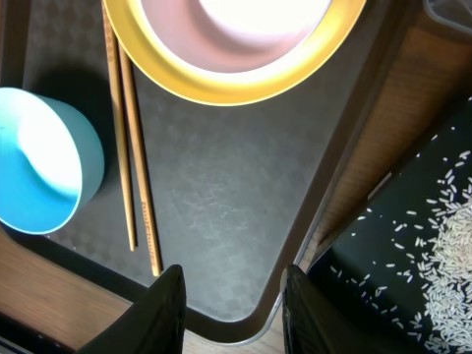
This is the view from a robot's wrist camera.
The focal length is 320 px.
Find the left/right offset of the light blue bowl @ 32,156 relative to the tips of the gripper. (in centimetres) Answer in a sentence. The lateral move that lines the hand up with the light blue bowl @ 32,156 is 19.2 cm left.
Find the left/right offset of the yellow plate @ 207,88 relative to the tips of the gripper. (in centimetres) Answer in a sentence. The lateral move that lines the hand up with the yellow plate @ 207,88 is 1.7 cm left.
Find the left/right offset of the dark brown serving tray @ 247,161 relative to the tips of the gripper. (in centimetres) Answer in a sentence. The lateral move that lines the hand up with the dark brown serving tray @ 247,161 is 1.3 cm right.
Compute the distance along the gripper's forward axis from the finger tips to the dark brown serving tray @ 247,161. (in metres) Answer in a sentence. The forward distance from the fingertips along the gripper's pointing direction to the dark brown serving tray @ 247,161 is 0.163 m.
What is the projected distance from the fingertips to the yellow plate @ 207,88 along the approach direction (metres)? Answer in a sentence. The remaining forward travel before the fingers are even with the yellow plate @ 207,88 is 0.169 m.
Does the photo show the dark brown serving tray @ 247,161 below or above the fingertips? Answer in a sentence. In the photo, the dark brown serving tray @ 247,161 is above the fingertips.
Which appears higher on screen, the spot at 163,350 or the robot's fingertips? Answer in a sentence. The robot's fingertips are higher in the shot.
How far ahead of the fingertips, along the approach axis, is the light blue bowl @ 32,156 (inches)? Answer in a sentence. Along the tool axis, the light blue bowl @ 32,156 sits beyond the tool tip by 8.4 in.
